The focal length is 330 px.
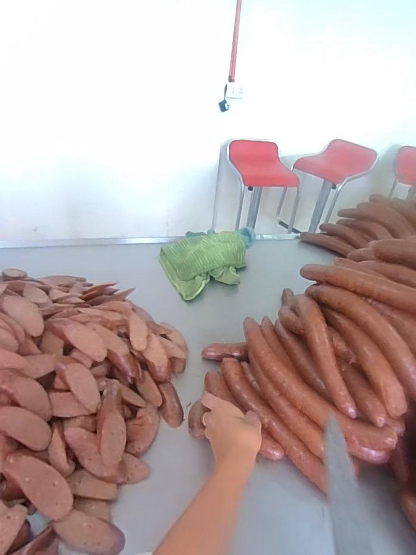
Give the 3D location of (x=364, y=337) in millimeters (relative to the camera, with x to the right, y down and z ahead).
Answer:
(231, 88, 487)

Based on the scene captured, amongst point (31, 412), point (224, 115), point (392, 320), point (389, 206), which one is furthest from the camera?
point (224, 115)

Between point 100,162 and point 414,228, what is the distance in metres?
2.051

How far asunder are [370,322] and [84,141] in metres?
2.365

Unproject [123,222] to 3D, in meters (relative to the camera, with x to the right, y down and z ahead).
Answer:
(-0.633, -0.409, 2.463)

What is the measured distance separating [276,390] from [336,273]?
21.5 centimetres

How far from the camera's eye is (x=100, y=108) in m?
2.253

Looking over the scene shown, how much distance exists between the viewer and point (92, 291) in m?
0.663

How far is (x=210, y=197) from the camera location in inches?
91.73

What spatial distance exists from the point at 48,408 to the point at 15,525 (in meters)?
0.132

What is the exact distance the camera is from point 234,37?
69.68 inches

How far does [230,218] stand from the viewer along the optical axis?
230.6 cm

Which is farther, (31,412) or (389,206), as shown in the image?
(389,206)

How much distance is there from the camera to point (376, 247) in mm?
615

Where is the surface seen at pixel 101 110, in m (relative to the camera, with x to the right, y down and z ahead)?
(-0.729, -1.142, 2.258)

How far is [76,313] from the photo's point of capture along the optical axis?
55.3 centimetres

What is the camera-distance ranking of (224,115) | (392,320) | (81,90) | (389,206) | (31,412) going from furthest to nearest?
1. (81,90)
2. (224,115)
3. (389,206)
4. (392,320)
5. (31,412)

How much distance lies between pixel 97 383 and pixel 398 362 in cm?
44.0

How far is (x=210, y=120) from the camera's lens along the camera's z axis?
2168mm

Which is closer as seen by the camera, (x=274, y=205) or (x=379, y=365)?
(x=379, y=365)

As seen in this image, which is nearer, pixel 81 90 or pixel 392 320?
pixel 392 320

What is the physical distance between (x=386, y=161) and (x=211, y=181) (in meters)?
1.344

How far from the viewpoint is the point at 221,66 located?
189.6 centimetres
